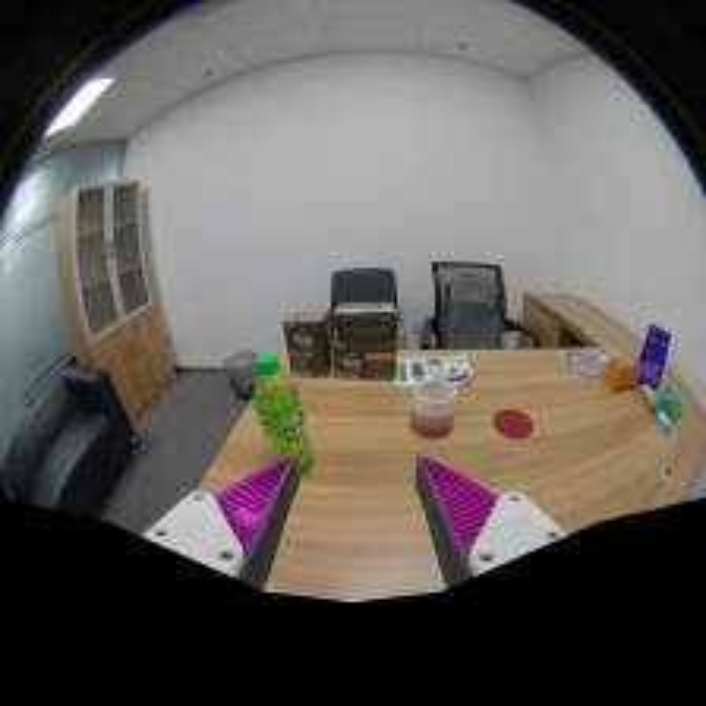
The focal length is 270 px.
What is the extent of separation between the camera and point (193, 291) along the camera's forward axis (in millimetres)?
1909

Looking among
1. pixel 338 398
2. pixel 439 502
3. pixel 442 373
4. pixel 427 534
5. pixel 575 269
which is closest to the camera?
pixel 439 502

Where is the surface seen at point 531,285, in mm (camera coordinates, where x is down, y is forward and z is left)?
(-483, 1667, -1287)

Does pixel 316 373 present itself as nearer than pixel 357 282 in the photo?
Yes

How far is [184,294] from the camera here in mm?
1924

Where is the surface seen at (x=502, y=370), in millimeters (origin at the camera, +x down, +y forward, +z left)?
(49, 646, -387)

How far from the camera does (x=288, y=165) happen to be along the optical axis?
1.47 meters

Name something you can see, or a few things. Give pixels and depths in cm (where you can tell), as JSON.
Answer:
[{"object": "green bottle", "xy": [282, 417], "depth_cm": 34.2}, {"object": "white cup", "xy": [433, 405], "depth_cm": 43.4}, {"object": "orange disc", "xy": [527, 423], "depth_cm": 45.2}, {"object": "purple box", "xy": [657, 354]}, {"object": "wooden table", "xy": [474, 442], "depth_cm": 43.7}, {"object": "cabinet", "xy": [115, 291]}]

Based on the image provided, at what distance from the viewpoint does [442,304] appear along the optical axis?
4.484 feet

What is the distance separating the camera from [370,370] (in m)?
0.64

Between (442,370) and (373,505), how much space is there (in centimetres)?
41.6

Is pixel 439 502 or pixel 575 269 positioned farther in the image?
pixel 575 269

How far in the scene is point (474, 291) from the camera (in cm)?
127.0

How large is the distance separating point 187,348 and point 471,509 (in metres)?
2.57

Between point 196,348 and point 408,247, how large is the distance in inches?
74.81

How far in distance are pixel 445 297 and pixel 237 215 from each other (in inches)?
58.46

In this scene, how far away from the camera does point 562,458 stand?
1.160ft

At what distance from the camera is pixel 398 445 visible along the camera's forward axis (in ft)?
1.49
